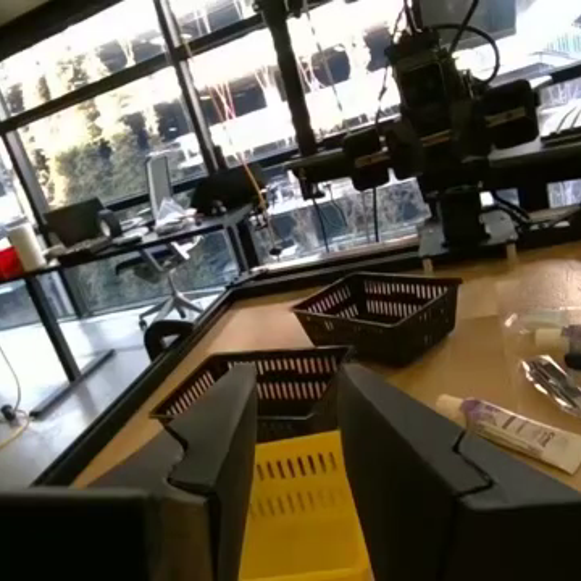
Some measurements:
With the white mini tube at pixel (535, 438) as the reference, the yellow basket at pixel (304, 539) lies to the left in the picture.
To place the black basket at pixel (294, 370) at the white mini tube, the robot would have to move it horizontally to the right in the image.
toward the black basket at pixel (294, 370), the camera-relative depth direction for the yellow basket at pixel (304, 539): farther
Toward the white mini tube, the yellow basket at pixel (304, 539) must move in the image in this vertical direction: up.
